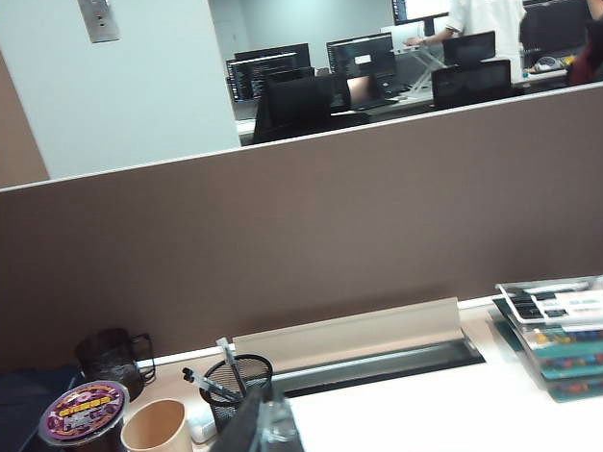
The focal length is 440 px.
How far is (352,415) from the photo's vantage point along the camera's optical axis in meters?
0.585

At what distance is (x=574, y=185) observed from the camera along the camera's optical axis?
2.226 ft

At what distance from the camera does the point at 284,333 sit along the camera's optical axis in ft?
2.326

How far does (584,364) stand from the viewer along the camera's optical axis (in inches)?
21.99

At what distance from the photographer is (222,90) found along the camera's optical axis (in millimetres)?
2276

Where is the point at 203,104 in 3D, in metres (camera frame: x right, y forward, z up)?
(-0.496, 2.226, 0.616)

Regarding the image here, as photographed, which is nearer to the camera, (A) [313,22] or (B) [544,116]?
(B) [544,116]

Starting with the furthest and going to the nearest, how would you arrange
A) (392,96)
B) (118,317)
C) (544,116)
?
(392,96), (118,317), (544,116)

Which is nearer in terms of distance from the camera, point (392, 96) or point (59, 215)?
point (59, 215)

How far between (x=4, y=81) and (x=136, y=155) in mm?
578

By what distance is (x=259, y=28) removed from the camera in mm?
4447

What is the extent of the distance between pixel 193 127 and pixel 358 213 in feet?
5.670

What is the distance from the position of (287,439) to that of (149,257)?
2.118 ft

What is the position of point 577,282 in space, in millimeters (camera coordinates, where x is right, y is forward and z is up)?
(411, 647, -84)

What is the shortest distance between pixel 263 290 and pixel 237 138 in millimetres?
1768

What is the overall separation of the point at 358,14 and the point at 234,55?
51.46 inches

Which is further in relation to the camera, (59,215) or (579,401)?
(59,215)

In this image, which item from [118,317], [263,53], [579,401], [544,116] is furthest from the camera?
[263,53]

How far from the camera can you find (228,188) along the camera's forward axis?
2.134 ft

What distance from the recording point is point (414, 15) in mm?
3591

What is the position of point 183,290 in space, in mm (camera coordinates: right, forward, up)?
(-190, 706, -105)

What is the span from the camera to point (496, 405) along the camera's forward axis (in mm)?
561

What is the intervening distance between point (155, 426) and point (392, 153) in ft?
1.582
